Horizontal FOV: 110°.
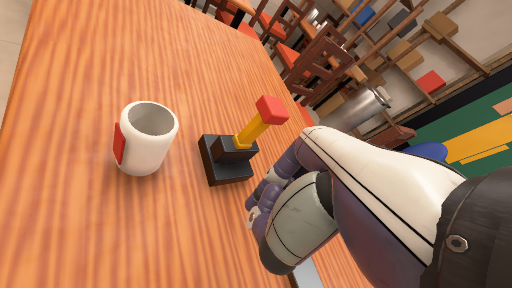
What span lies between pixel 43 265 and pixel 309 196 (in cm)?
31.2

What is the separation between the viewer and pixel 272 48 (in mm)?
3338

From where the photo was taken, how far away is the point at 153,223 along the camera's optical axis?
0.922ft

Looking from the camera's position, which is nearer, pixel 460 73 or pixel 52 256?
pixel 52 256

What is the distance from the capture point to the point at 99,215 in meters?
0.251

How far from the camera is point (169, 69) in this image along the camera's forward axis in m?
0.480

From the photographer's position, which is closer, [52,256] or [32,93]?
[52,256]

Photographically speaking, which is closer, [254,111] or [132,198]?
[132,198]

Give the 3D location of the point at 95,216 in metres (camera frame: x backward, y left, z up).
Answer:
(-0.248, 0.221, -0.100)

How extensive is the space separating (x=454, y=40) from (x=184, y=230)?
4.090m

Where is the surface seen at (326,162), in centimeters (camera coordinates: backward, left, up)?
(-8.4, -3.3, -0.9)

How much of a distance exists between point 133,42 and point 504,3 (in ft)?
13.694

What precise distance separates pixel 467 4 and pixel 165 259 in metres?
4.335

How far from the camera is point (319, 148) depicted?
0.313 ft

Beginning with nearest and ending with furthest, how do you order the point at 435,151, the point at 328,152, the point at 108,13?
the point at 328,152 → the point at 108,13 → the point at 435,151

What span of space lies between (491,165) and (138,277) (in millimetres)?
3406

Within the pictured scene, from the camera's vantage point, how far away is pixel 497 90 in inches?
80.32

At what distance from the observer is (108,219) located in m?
0.254

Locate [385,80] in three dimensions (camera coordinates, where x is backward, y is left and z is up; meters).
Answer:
(-3.210, -2.309, 1.132)

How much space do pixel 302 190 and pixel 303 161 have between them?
3.1 cm

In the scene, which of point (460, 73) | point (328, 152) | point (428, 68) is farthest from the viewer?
point (428, 68)

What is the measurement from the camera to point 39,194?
9.02 inches

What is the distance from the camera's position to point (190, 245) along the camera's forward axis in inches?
11.57
